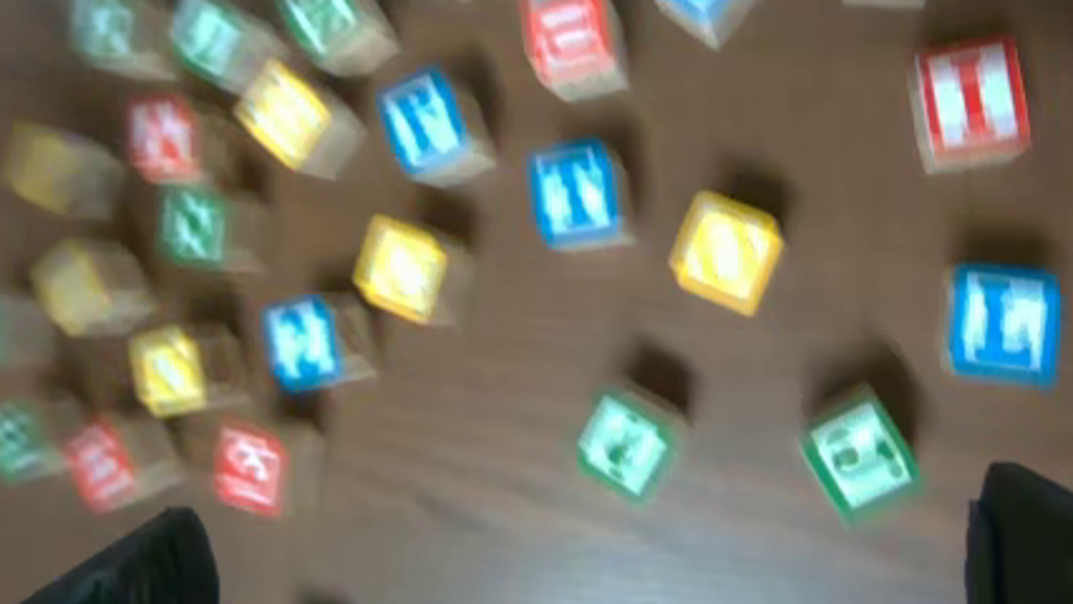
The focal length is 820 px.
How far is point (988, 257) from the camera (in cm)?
28.8
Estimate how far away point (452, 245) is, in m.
0.336
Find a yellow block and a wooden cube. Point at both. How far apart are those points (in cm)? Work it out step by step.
Yellow block: pixel (731, 242), depth ≈ 28.5 cm
Wooden cube: pixel (567, 13), depth ≈ 30.8 cm
Offset across the image ≈ 10.4 cm
Depth offset = 30.8 - 28.5 = 2.3 cm
Total distance = sqrt(offset across the image^2 + depth offset^2) = sqrt(10.4^2 + 2.3^2) = 10.7 cm
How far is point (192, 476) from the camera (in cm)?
38.5
